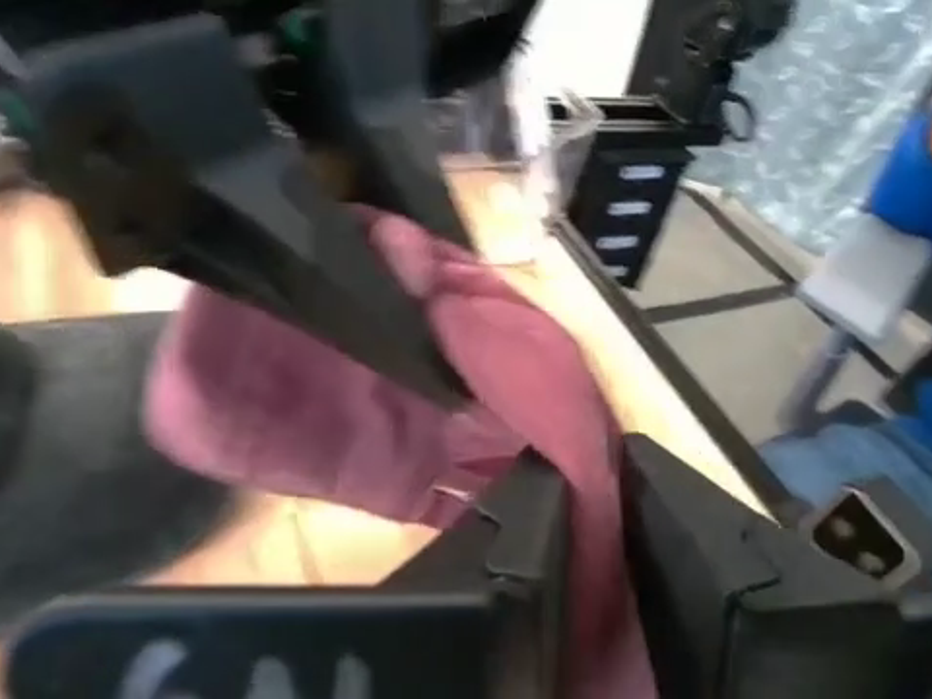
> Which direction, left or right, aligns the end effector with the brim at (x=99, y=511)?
Left.
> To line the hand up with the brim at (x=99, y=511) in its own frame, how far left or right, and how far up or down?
Left by 0.181 m, down by 0.081 m.
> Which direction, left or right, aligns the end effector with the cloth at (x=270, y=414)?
Left.
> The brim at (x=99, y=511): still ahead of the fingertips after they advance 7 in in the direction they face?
Nope.
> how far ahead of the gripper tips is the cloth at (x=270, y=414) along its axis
About 0.027 m.
